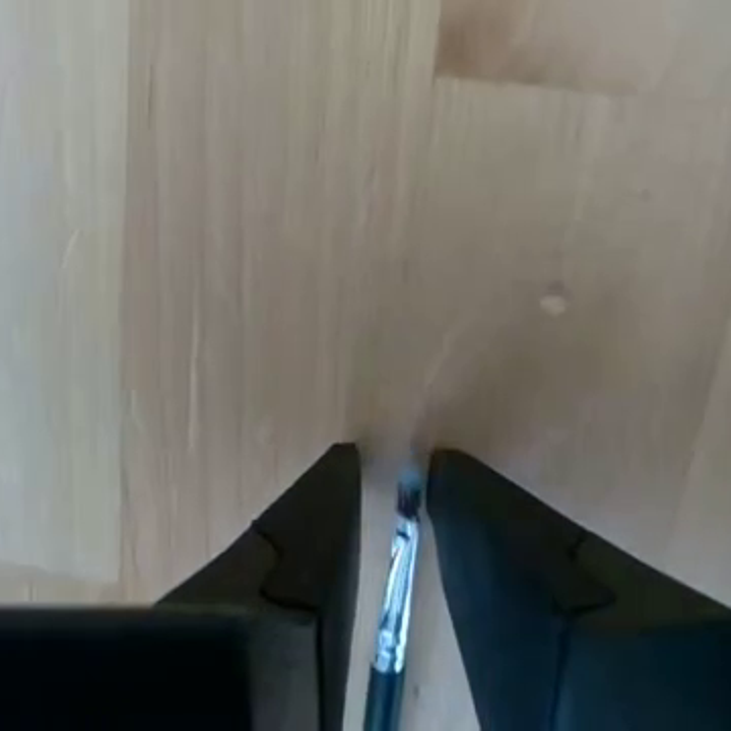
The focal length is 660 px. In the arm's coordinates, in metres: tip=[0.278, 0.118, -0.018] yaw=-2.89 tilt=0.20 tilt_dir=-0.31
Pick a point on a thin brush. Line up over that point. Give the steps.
Thin brush: pixel (396, 606)
Spot straight below the gripper: (405, 472)
Offset right in the image: about -0.001 m
Offset up in the image: about -0.024 m
Image right, in the arm's axes = (cos(yaw), sin(yaw)) = (cos(-2.89), sin(-2.89)) = (-0.969, -0.249)
Image up, in the arm's axes = (-sin(yaw), cos(yaw)) = (0.249, -0.969)
Move = offset right * image right + offset up * image up = -0.001 * (-0.969, -0.249) + (-0.024) * (0.249, -0.969) = (-0.005, 0.024) m
New position = tip + move = (0.278, 0.118) + (-0.005, 0.024) = (0.273, 0.142) m
Distance to move = sqrt((-0.005)^2 + 0.024^2) = 0.025 m
Already lined up (within 0.02 m)? 0.025 >= 0.02, so no
